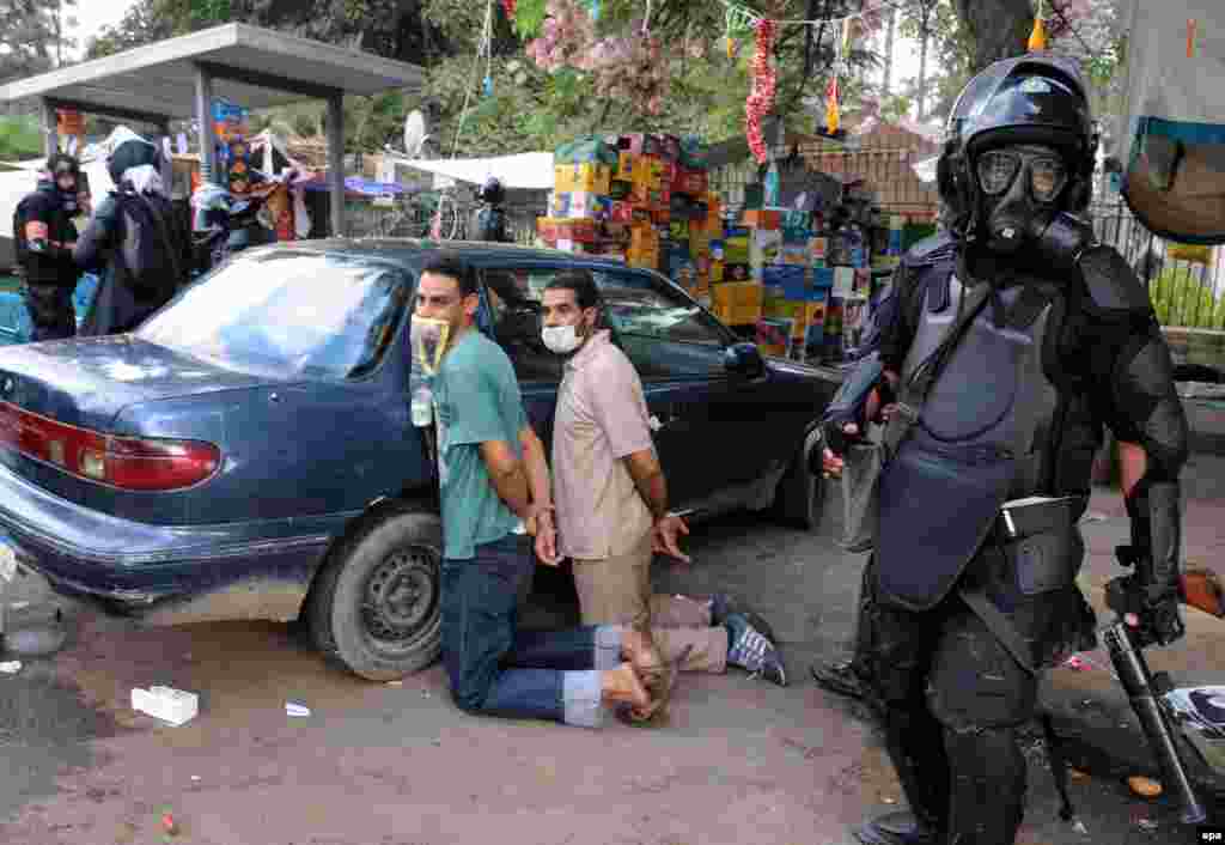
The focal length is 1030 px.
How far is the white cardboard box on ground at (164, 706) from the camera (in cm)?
361.9
